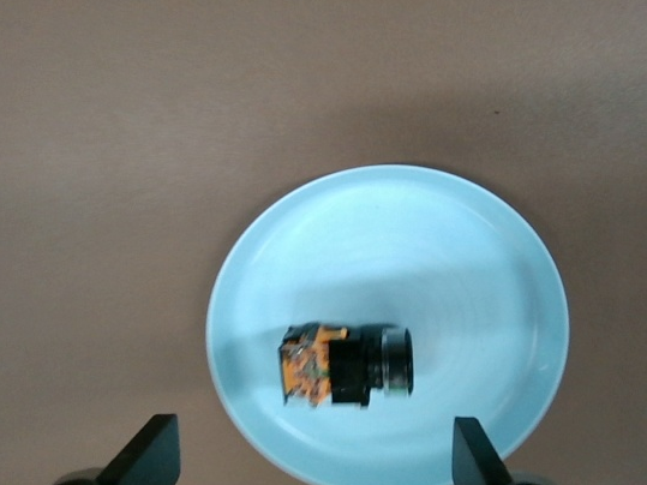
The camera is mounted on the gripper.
**Camera-to-orange switch near (345, 365) range? [meters]**
By my estimate, the orange switch near (345, 365) is 0.227 metres from the camera.

**What distance separates pixel (180, 349) from the camera? [meters]**
Seen from the camera, pixel (180, 349) lies at a depth of 0.266 metres.

**Tell me the distance from the viewpoint to pixel (516, 126). [meters]**
The distance from the camera to pixel (516, 126) comes out to 0.229 metres.

**is pixel (156, 222) further away than 0.6 metres from cam
Reply YES or NO.**
NO

**Checking: how far is pixel (537, 262) from my camera right now? [meters]**
From the lens, pixel (537, 262) is about 0.229 metres away.

**Report the depth value at pixel (615, 365). [meters]**
In camera coordinates, pixel (615, 365) has a depth of 0.253 metres.

